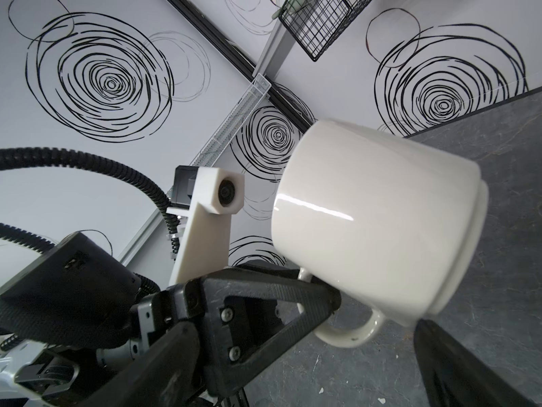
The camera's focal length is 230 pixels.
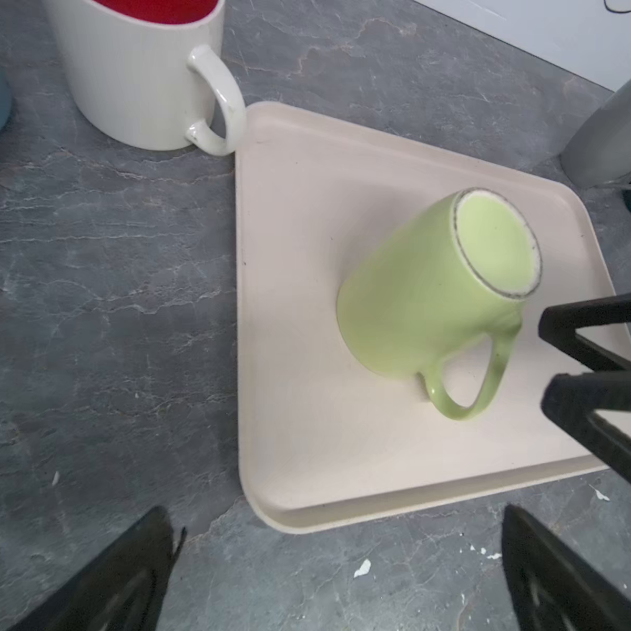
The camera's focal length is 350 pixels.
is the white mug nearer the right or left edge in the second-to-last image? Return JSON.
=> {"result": "right"}
